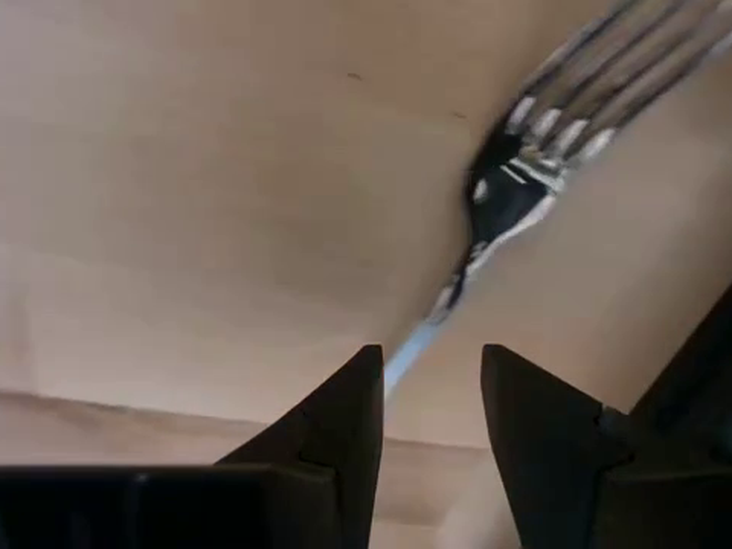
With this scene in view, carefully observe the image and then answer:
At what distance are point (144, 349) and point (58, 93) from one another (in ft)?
0.195

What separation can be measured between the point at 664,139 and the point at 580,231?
0.023 m

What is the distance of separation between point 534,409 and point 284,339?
0.206 ft

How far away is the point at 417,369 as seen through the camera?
127 millimetres

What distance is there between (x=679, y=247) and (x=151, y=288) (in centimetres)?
11.7

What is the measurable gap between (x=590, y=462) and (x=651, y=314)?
0.235 ft

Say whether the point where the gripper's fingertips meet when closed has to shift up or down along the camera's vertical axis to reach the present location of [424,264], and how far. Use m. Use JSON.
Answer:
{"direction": "up", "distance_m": 0.021}

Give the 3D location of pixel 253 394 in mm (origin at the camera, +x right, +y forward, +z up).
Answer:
(-29, 130, -31)

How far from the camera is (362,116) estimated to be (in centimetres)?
8.9

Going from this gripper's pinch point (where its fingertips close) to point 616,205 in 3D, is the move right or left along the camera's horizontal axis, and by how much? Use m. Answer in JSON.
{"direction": "right", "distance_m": 0.036}

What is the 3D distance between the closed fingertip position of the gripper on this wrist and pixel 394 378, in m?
0.023

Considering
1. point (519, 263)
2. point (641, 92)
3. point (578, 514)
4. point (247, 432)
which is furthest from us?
point (247, 432)

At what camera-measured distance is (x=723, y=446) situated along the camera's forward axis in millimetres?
115

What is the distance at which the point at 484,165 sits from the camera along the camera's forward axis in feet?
0.310

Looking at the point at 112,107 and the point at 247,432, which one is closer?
the point at 112,107

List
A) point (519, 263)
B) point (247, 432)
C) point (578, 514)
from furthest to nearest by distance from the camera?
1. point (247, 432)
2. point (519, 263)
3. point (578, 514)

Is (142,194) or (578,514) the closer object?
(578,514)

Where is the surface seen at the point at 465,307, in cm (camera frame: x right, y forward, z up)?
(2.4, 11.5, -0.8)

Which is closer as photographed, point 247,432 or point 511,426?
point 511,426

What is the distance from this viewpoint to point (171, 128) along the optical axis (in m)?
0.090

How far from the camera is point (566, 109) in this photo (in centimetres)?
8.9

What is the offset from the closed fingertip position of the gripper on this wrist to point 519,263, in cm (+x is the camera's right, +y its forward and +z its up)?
(1.8, 0.0, 2.2)

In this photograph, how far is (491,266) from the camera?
4.27 inches

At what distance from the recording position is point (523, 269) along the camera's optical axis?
0.358ft

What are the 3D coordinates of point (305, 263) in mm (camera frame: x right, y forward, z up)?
(-13, 107, 2)

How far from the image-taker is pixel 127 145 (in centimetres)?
9.2
